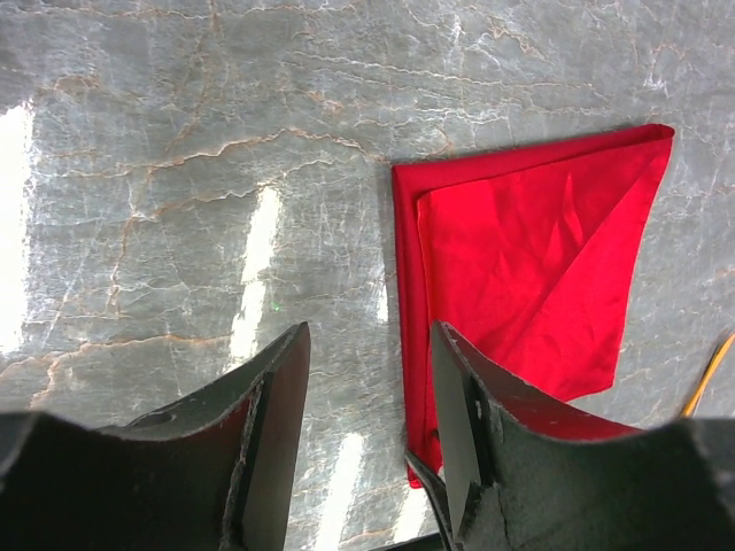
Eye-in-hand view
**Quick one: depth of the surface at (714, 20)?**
About 13.5 inches.

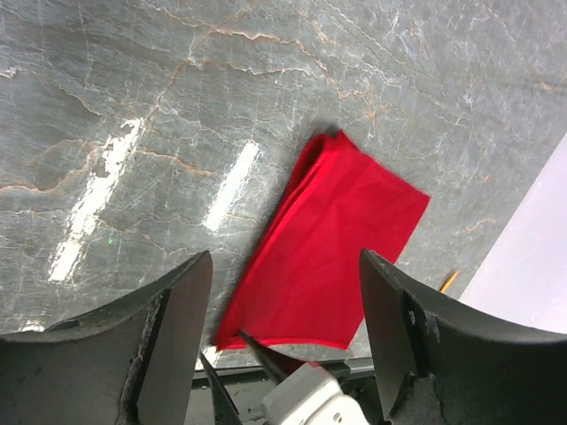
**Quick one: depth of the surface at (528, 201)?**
About 31.1 inches.

